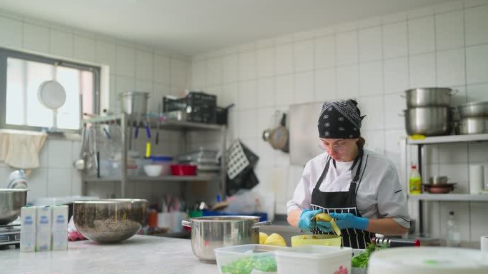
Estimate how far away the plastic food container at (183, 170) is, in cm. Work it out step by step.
Edges: (170, 169), (197, 169)
Actual span ≈ 26.2 cm
Apparent span = 197 − 170 = 27 px
Focal length ≈ 490 px
Depth = focal length × actual span ÷ apparent span = 490 × 26.2 ÷ 27 = 475.5 cm
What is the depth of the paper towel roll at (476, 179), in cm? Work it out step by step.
Edges: (476, 164), (476, 194)
Actual span ≈ 22.1 cm
Apparent span = 194 − 164 = 30 px
Depth = focal length × actual span ÷ apparent span = 490 × 22.1 ÷ 30 = 361.0 cm
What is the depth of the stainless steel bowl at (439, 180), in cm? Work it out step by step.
Edges: (428, 180), (448, 179)
Actual span ≈ 15.8 cm
Apparent span = √((448 − 428)² + (180 − 179)²) = 20 px
Depth = focal length × actual span ÷ apparent span = 490 × 15.8 ÷ 20 = 387.1 cm
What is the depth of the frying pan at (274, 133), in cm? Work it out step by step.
Edges: (283, 112), (283, 152)
Actual span ≈ 38.7 cm
Apparent span = 152 − 112 = 40 px
Depth = focal length × actual span ÷ apparent span = 490 × 38.7 ÷ 40 = 474.1 cm
